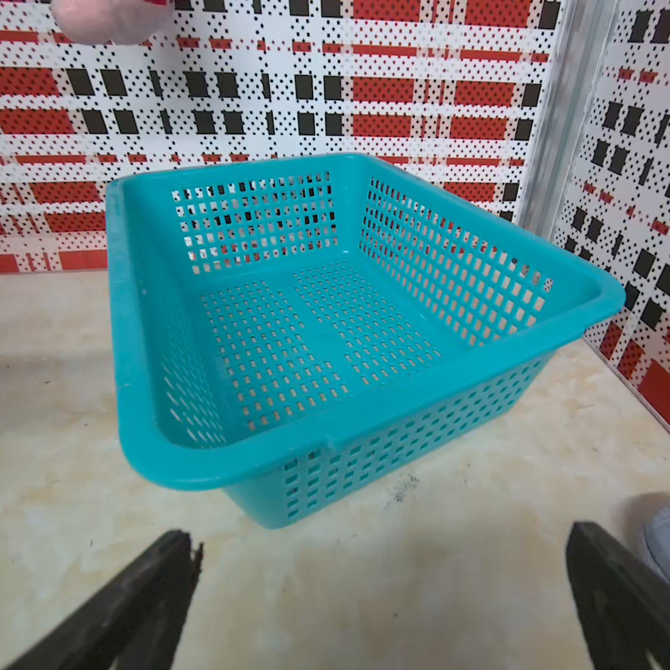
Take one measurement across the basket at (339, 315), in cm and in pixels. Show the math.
Real size ≈ 24.1 cm
Edges: (114, 357), (609, 316)
Size in pixels = sqrt((609 - 114)^2 + (357 - 316)^2) = 497 px
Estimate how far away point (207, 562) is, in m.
0.21
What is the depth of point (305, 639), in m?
0.18
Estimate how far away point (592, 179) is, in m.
0.43
